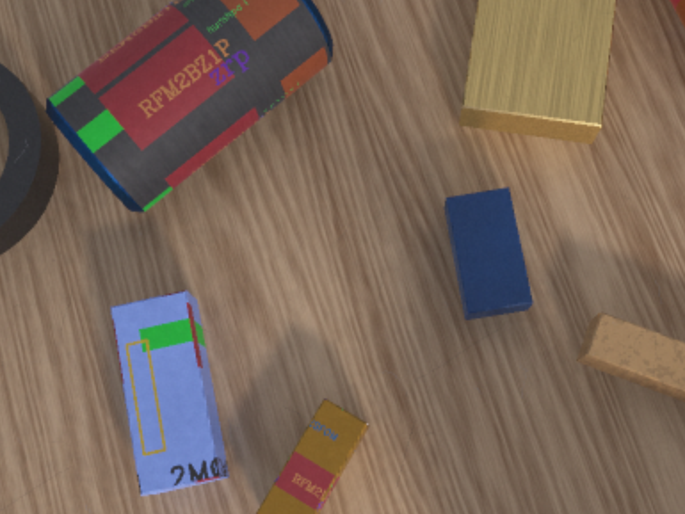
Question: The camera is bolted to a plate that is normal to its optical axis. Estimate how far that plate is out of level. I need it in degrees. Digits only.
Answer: 14

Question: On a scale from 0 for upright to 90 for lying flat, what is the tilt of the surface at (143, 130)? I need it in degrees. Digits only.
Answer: 57

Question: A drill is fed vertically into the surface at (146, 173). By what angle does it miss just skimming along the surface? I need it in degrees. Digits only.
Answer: 28

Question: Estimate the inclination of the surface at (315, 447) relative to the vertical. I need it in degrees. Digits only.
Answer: 90

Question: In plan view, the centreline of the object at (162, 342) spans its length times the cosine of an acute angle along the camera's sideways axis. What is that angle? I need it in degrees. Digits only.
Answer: 78

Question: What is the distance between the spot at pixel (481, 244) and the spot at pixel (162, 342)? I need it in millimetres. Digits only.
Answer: 150

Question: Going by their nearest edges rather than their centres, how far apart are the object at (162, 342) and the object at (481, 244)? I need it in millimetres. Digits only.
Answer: 121

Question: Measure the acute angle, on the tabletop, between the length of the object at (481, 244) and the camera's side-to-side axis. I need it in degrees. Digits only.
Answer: 81

